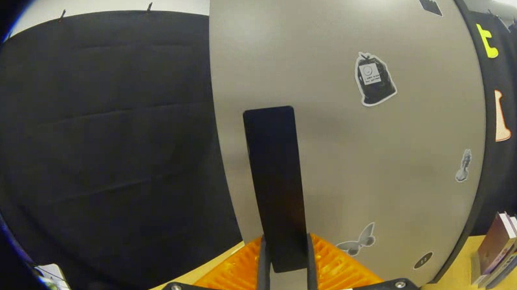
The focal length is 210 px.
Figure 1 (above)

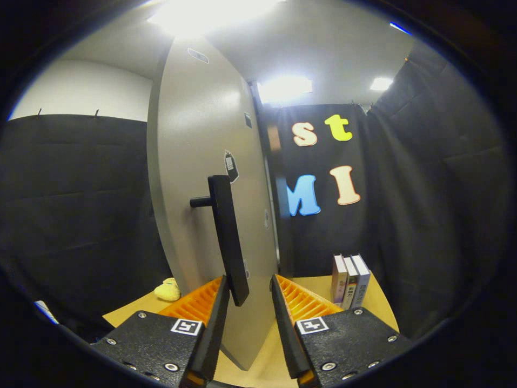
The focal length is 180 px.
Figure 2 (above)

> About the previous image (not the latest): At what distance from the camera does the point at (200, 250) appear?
Roughly 100.8 cm from the viewpoint.
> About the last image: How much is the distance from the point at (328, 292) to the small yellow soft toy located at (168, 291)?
That's roughly 73.6 cm.
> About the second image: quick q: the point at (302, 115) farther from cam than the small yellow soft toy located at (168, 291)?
yes
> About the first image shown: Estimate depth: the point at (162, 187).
About 92.5 cm.
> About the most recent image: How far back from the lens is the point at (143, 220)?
Roughly 107.8 cm.
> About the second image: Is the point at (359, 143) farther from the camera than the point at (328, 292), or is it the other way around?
Farther: the point at (359, 143)
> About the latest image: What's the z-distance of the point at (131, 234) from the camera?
Estimated at 96.2 cm.
